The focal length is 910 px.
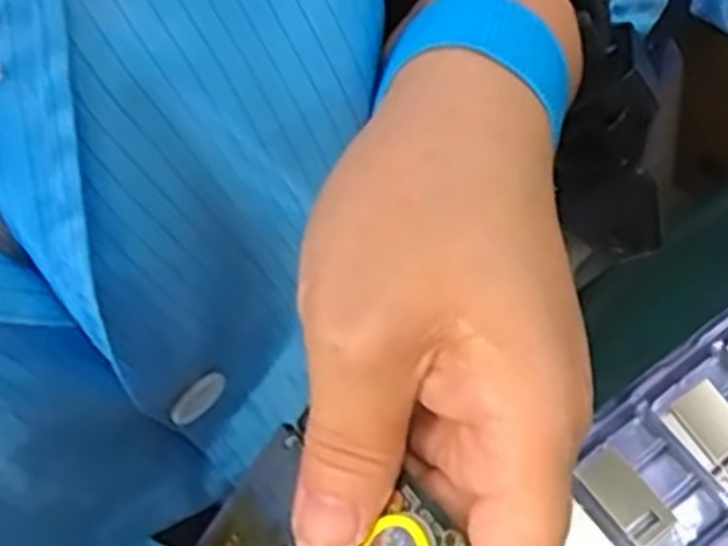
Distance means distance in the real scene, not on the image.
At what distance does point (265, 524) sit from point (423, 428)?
0.152 ft

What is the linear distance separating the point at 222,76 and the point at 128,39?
19mm

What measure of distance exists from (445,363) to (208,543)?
0.087 meters

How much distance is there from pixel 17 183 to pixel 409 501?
0.331 ft

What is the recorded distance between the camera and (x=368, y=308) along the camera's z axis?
176mm

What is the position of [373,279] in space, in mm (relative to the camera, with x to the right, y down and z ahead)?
(3, 2, 178)

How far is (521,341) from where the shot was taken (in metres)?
0.174

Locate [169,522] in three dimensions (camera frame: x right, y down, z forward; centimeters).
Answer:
(-6.9, 9.3, 34.8)

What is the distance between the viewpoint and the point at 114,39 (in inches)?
7.56

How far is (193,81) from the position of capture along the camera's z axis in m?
0.201

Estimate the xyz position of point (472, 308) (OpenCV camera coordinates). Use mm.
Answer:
(21, 7, 175)

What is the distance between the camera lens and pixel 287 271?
0.893 ft

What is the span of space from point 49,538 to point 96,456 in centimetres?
3.6

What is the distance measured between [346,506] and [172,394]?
0.343 feet

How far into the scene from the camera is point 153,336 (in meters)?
0.255

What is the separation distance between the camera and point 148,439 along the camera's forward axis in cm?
29.4

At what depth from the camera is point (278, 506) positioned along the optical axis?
218 millimetres

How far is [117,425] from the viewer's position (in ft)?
0.899
